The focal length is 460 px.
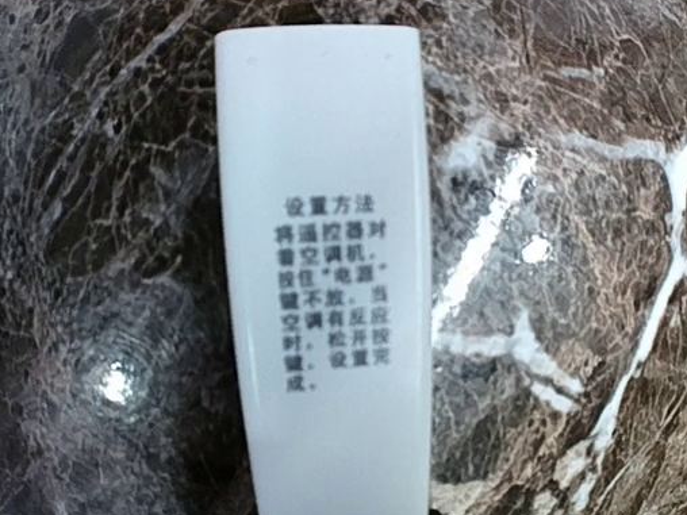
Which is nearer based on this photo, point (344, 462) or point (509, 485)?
point (344, 462)

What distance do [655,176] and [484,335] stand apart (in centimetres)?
6.3

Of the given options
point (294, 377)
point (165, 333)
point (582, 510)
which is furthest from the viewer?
point (582, 510)

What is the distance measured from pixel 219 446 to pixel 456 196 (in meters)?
0.070

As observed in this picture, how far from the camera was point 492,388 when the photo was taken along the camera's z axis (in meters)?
0.097

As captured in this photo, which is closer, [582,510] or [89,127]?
[89,127]

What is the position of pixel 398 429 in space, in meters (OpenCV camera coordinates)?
(0.008, 0.025, 0.065)

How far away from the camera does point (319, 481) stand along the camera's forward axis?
0.065 metres

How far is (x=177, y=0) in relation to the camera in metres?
0.077

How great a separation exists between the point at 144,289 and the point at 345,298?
1.70 inches

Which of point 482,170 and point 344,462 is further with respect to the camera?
point 482,170

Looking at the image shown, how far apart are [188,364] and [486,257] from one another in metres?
0.064

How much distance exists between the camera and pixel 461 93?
0.089 meters

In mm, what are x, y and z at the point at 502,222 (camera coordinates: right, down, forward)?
(33, -8, 93)

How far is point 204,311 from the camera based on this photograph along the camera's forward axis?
0.085 m

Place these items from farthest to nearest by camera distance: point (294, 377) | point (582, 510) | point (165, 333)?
point (582, 510)
point (165, 333)
point (294, 377)

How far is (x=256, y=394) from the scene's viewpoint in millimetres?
62

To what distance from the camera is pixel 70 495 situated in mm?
83

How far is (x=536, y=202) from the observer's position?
0.094 meters

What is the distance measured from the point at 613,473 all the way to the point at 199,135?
13.7 cm

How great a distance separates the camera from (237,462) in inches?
3.49

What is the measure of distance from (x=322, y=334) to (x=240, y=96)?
33 millimetres

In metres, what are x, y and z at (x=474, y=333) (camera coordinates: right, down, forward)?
(0.028, 0.016, 0.095)
